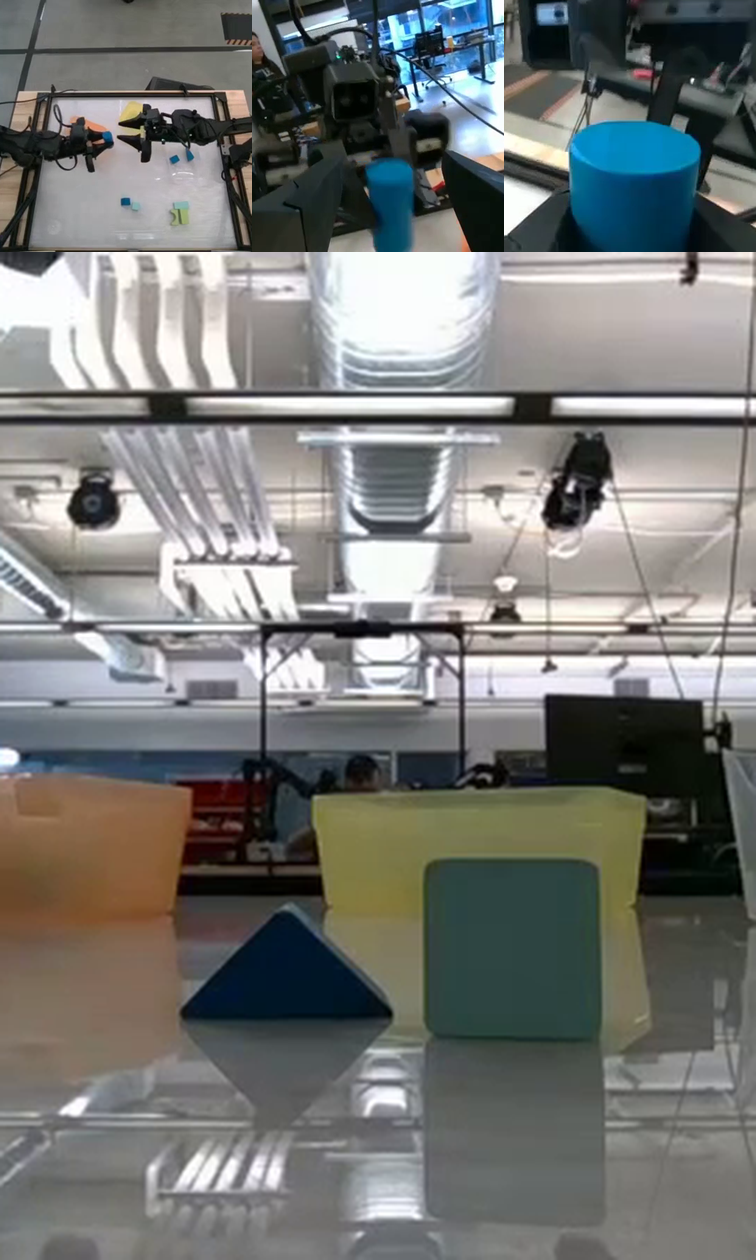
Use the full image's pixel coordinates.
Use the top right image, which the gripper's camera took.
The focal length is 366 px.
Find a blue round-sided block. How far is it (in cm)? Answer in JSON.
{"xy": [632, 206], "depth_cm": 6.9}
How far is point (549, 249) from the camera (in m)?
0.069
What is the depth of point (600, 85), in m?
1.104
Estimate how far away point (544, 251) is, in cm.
6.8
